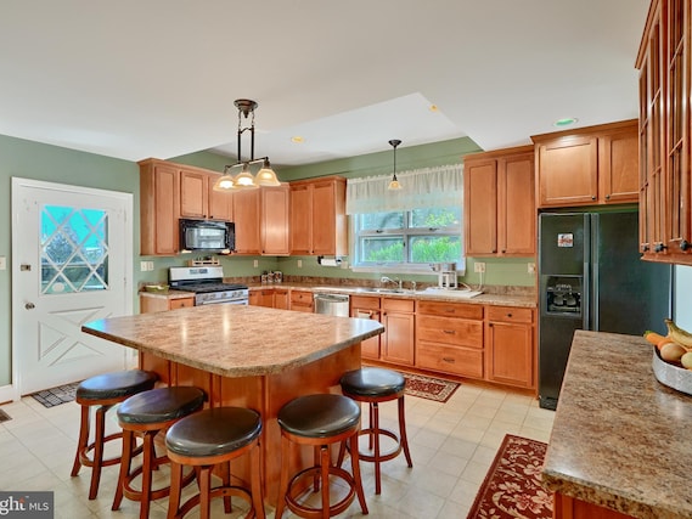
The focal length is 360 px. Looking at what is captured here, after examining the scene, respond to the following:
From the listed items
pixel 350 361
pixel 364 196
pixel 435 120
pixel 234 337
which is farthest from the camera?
pixel 364 196

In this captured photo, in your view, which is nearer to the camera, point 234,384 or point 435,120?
point 234,384

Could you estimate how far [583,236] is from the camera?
286 cm

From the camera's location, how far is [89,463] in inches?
80.2

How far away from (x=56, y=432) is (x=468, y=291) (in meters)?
3.81

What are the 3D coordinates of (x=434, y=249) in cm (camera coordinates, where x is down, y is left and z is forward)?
(-12, -111, 442)

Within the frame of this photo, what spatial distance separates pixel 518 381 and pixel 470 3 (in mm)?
2994

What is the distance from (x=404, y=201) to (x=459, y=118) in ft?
5.75

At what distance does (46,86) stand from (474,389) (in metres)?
4.12

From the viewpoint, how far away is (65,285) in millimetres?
3732

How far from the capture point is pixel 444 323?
3594 millimetres

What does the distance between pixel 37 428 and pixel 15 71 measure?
2.50 metres

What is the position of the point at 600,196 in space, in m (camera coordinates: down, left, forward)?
(-0.53, -2.15, 2.95)

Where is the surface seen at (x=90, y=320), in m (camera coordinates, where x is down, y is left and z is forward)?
(0.64, 2.70, 3.90)

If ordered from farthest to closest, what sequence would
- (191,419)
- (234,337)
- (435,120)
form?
(435,120)
(234,337)
(191,419)

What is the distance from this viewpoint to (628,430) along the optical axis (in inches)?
37.0

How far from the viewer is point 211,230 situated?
4.55 m

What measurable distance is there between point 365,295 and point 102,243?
2917 mm

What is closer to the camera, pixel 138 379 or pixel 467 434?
pixel 138 379

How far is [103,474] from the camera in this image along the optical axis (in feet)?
7.18

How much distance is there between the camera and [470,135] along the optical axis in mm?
3189

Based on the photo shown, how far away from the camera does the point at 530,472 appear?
2.11 m

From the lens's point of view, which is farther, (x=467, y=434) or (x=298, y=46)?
(x=467, y=434)
